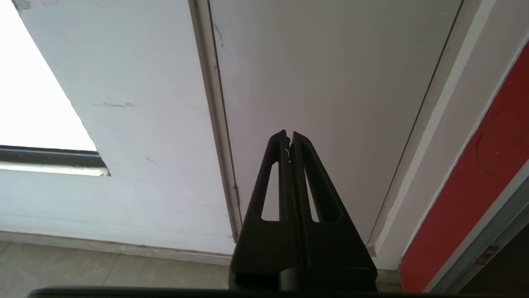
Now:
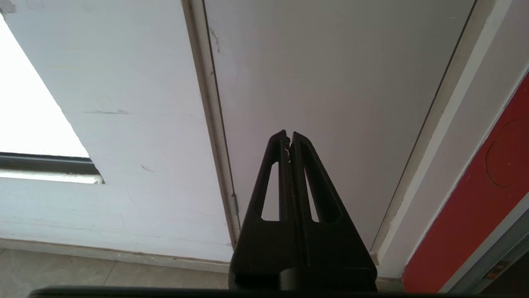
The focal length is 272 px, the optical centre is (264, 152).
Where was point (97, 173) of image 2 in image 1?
[104, 165]
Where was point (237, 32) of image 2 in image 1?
[239, 28]
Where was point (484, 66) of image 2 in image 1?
[473, 60]
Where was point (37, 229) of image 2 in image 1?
[43, 222]
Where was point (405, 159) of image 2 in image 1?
[400, 151]
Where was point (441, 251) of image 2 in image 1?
[435, 240]
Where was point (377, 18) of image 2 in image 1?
[372, 14]
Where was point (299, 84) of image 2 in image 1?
[298, 78]
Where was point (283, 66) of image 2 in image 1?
[283, 60]
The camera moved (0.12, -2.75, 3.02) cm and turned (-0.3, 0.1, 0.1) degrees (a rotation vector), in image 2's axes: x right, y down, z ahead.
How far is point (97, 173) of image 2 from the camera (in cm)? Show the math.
Match in image 1: (104, 165)
Lens distortion: small
With the camera's turn undone = (104, 165) rotated by (0.3, -0.1, -0.1) degrees = (103, 164)
Parallax in y = 164 - 173 = -9 px, too small to triangulate
Depth by eye: about 93.3 cm
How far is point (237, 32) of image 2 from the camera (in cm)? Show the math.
Match in image 1: (239, 28)
Lens distortion: small
With the camera's turn undone = (239, 28) rotated by (0.3, -0.1, -0.1) degrees = (238, 26)
Parallax in y = 26 - 32 = -6 px, too small to triangulate
Depth by eye: about 58.3 cm
